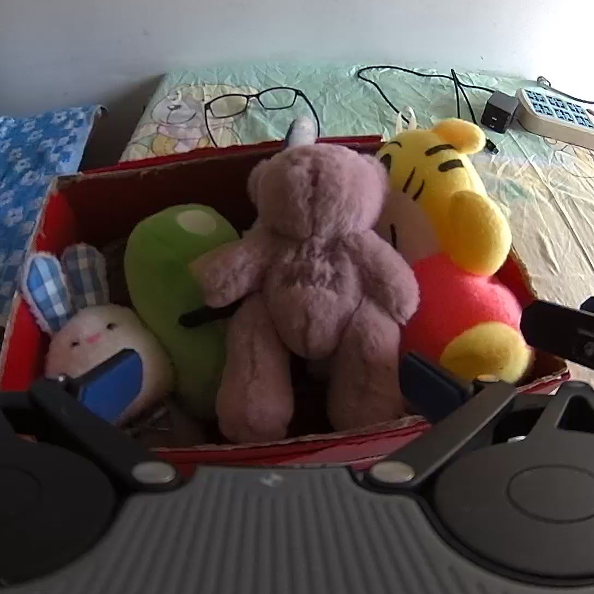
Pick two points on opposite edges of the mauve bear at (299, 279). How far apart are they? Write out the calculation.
Physical span ≈ 9.7 cm
Edge pixels: (205, 296), (405, 260)
Apparent span = √((405 − 205)² + (296 − 260)²) = 203 px
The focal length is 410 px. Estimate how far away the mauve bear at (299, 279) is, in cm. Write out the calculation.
Distance from the camera = focal length × physical span / apparent span = 410 × 9.7 / 203 = 19.6 cm
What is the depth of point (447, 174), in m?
0.20
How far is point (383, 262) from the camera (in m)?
0.19
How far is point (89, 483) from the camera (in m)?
0.05
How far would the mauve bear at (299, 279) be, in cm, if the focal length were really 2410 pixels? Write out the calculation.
Distance from the camera = focal length × physical span / apparent span = 2410 × 9.7 / 203 = 115.2 cm
